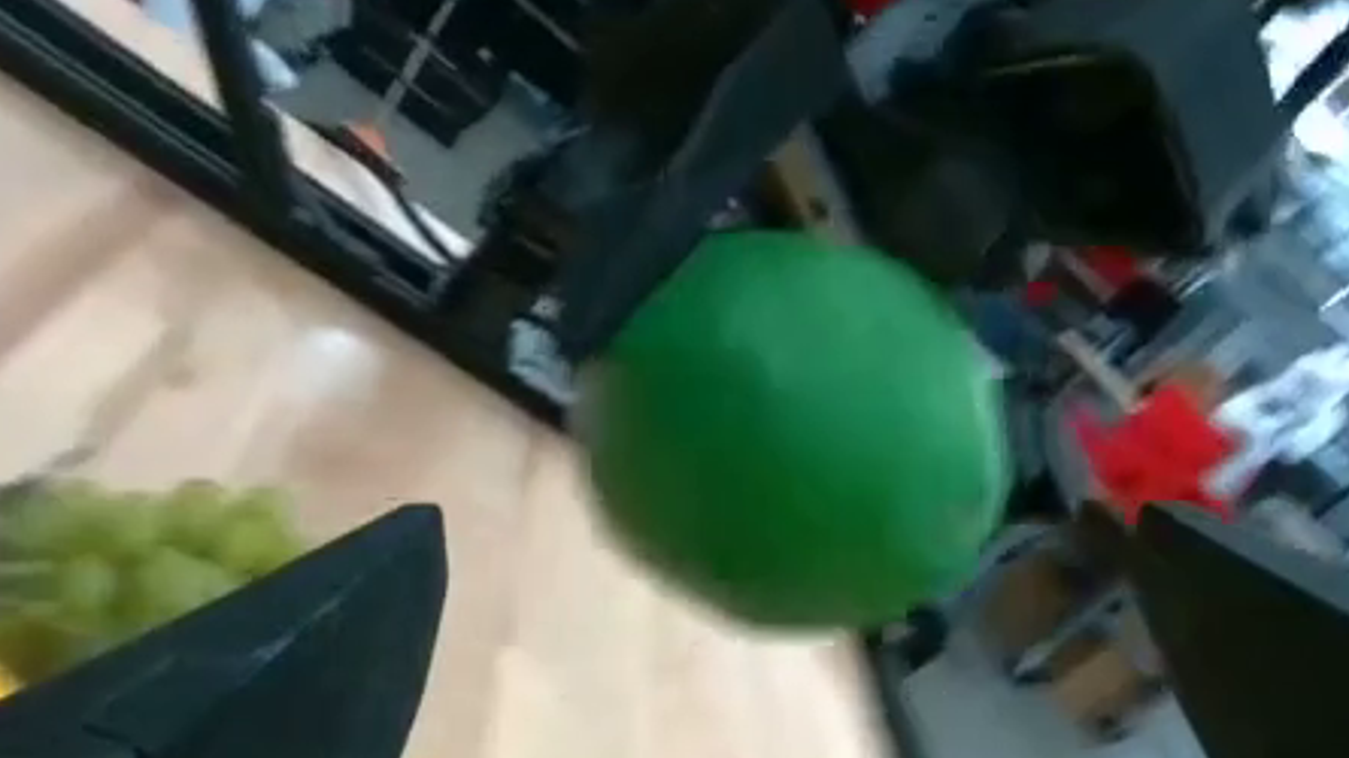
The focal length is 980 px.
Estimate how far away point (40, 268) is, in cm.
42.3
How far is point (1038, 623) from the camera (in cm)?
352.5
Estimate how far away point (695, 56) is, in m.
0.192
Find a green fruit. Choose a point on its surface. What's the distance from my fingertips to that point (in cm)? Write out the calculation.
Where the fingertips would meet: pixel (788, 537), depth ≈ 10.9 cm
Green fruit: pixel (792, 416), depth ≈ 14.5 cm
Ahead = object depth - fingertip depth = 14.5 - 10.9 = 3.6 cm
Right of the fingertips ≈ 0.4 cm
Down from the fingertips ≈ -1.2 cm
Straight-line distance = √(ahead² + right² + down²) = √(3.6² + 0.4² + (-1.2)²) = 3.8 cm
